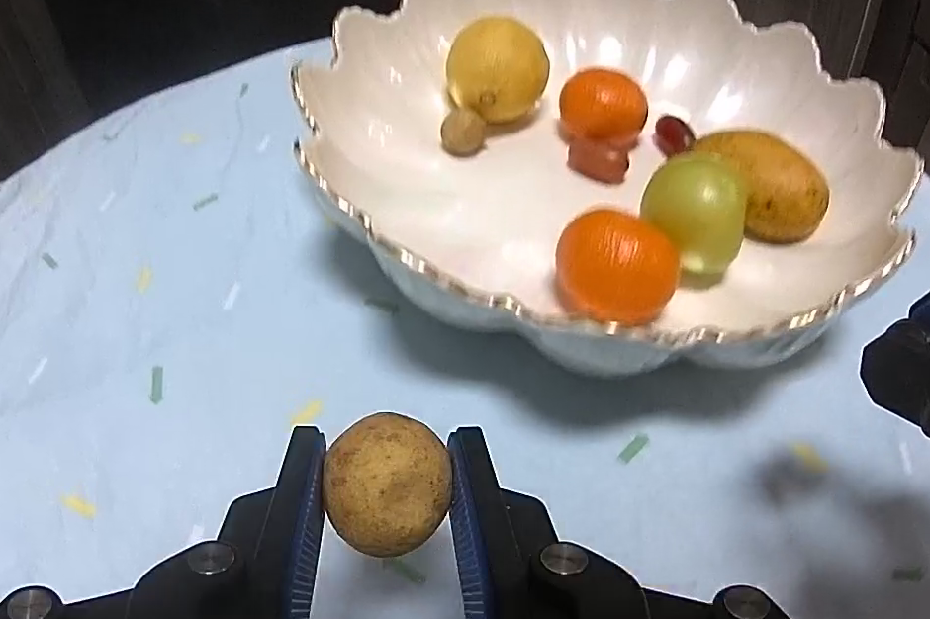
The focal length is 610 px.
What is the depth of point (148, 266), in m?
0.27
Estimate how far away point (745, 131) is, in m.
0.24
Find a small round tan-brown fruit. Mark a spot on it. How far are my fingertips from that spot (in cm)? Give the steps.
Where the fingertips would meet: pixel (383, 451), depth ≈ 13.1 cm
Small round tan-brown fruit: pixel (387, 497), depth ≈ 10.0 cm
Ahead = object depth - fingertip depth = 10.0 - 13.1 = -3.1 cm
Right of the fingertips ≈ 0.1 cm
Down from the fingertips ≈ 0.0 cm
Total distance = sqrt(ahead^2 + right^2 + down^2) = sqrt((-3.1)^2 + 0.1^2 + 0.0^2) = 3.1 cm
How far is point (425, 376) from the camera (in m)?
0.22
